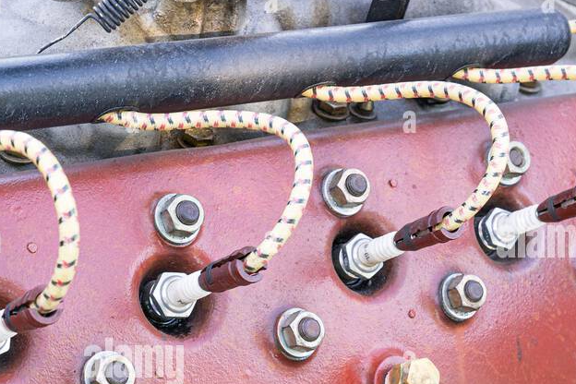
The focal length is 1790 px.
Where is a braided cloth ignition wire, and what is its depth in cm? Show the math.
Position in the image: (446, 216)
Edge pixels: (372, 276), (449, 81)
Size in the image = √((449 − 372)² + (276 − 81)²) = 210 px
Actual size ≈ 9.0 cm
Distance = focal length × actual size / size in the image = 1790 × 9.0 / 210 = 76.7 cm
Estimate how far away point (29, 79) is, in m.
0.713
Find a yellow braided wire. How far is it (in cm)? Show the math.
Position in the image: (242, 124)
Edge pixels: (114, 112), (305, 205)
Size in the image = √((305 − 114)² + (205 − 112)²) = 212 px
Actual size ≈ 8.4 cm
Distance = focal length × actual size / size in the image = 1790 × 8.4 / 212 = 70.9 cm
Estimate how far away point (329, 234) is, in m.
0.786
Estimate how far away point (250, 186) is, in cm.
77.3
